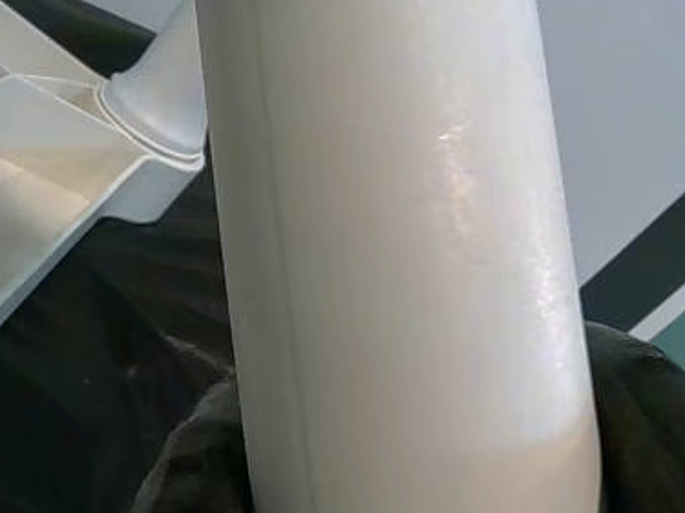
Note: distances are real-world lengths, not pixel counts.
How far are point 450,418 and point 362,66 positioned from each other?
0.103 ft

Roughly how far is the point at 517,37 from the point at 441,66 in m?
0.011

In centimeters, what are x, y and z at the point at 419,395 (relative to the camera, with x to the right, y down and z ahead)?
(0.6, 1.2, 6.2)

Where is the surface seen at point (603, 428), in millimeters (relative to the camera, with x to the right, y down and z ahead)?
(25, 16, 69)

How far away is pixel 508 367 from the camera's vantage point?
0.209 ft

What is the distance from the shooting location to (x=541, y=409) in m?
0.064

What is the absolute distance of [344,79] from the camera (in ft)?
0.215

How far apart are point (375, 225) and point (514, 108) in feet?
0.060

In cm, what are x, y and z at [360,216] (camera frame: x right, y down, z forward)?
(0.2, -0.3, 6.4)

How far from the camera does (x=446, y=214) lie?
0.212ft

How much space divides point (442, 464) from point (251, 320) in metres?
0.022

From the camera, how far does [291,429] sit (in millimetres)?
64

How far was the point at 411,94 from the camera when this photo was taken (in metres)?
0.065

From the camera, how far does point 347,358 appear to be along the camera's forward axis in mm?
63

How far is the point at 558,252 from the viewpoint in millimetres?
71

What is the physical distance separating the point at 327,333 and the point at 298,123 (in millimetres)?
19

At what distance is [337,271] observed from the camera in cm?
6.4

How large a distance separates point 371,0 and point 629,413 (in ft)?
0.143
